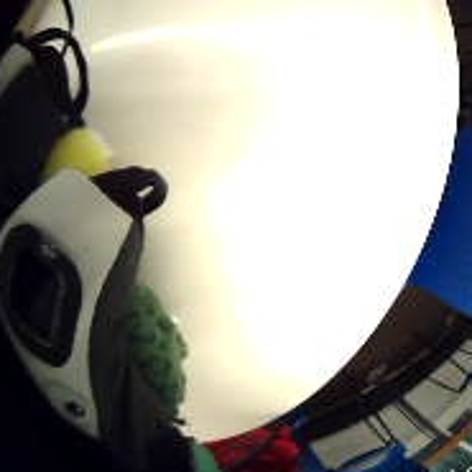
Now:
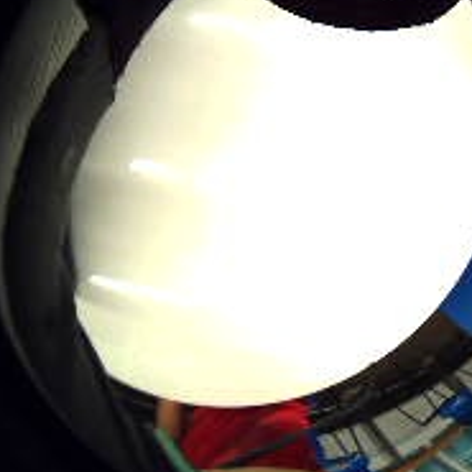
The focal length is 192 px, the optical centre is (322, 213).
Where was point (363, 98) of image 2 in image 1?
out of view
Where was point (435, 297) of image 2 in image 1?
[355, 298]
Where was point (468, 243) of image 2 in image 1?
[416, 163]
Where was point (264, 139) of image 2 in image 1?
out of view
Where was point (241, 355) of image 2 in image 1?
out of view
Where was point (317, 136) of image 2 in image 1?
out of view
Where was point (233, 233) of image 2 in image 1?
out of view
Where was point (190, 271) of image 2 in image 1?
out of view
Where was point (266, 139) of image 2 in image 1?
out of view
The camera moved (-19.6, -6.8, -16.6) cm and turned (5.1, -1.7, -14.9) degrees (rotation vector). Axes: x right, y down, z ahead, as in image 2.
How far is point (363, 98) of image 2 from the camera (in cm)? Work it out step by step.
Same point in image 1: out of view, so can't triangulate
Depth by eye ≈ 16.8 cm
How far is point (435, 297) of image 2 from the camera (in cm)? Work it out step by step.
Same point in image 1: (355, 298)
Lens distortion: too large to triangulate
Depth by eye ≈ 30.4 cm
